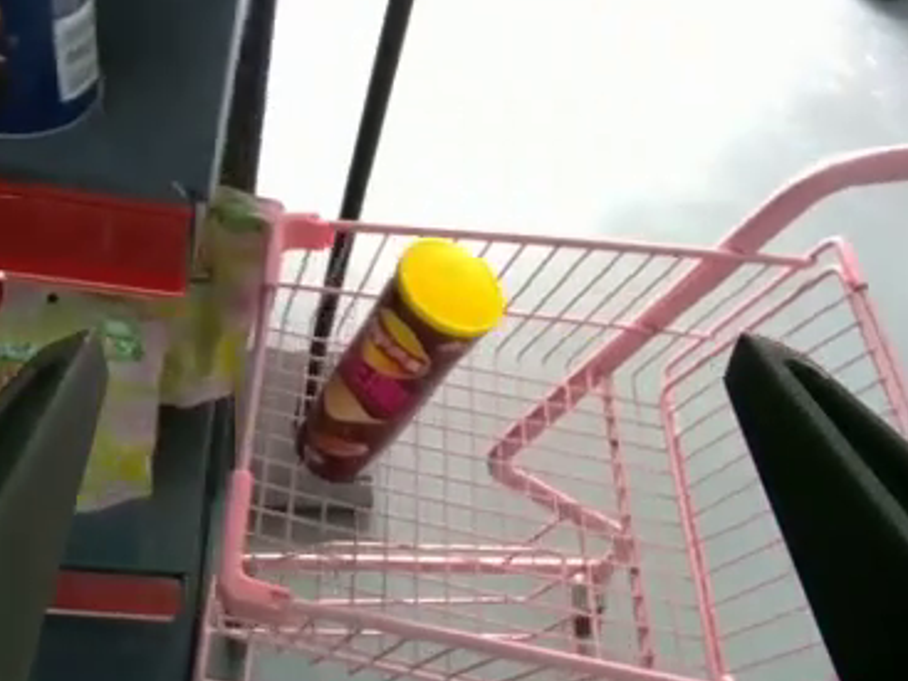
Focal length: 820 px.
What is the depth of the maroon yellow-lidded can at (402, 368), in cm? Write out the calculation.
Physical size ≈ 6.2 cm
Opposite edges: (352, 338), (435, 388)
Size in the image = sqrt((435 - 352)^2 + (388 - 338)^2) = 97 px
Depth = focal length * physical size / size in the image = 820 * 6.2 / 97 = 52.4 cm
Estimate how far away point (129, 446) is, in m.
0.625
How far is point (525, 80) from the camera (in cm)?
208.9
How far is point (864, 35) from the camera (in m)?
2.512
